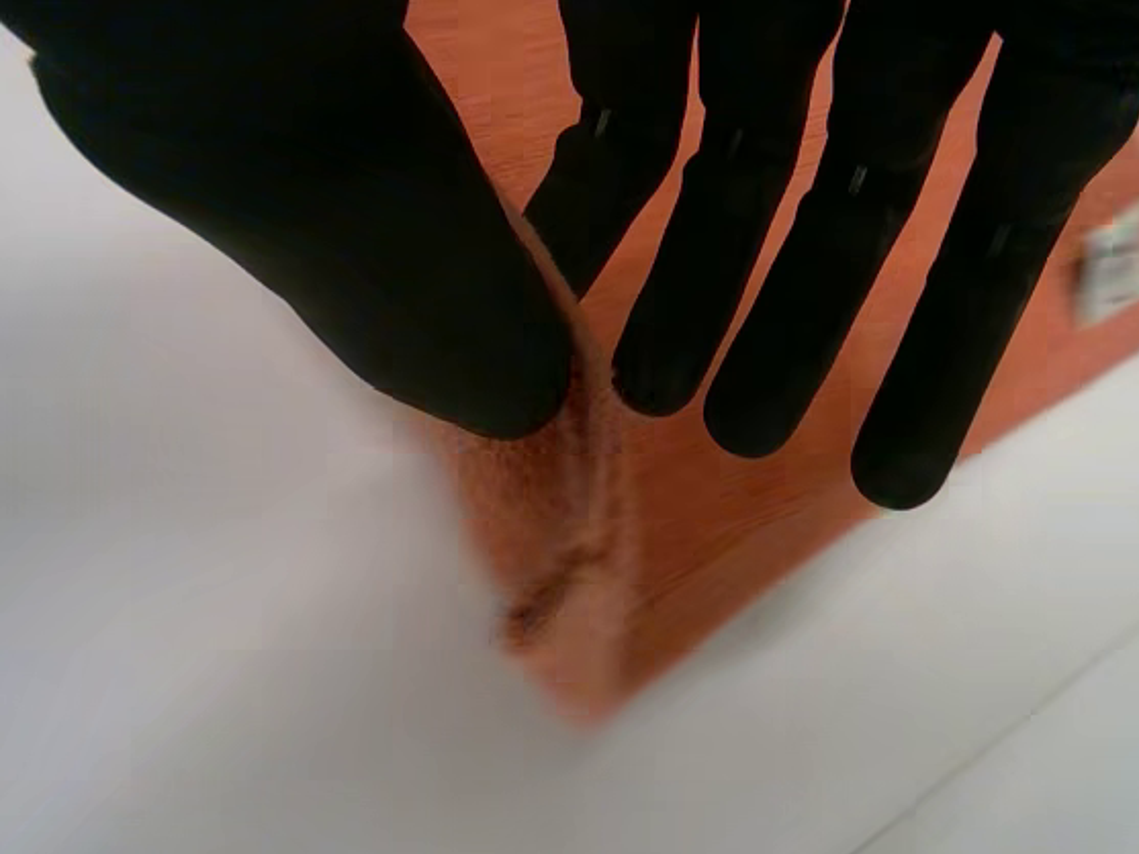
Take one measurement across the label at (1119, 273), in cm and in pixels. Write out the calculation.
True span ≈ 3.0 cm
Edges: (1095, 229), (1134, 301)
Apparent span = sqrt((1134 - 1095)^2 + (301 - 229)^2) = 82 px
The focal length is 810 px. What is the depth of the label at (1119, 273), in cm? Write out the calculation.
Depth = focal length * true span / apparent span = 810 * 3.0 / 82 = 29.6 cm
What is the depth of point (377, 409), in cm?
20.2
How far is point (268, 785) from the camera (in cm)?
17.3
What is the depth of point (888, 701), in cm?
21.7
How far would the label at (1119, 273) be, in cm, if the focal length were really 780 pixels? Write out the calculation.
Depth = focal length * true span / apparent span = 780 * 3.0 / 82 = 28.5 cm
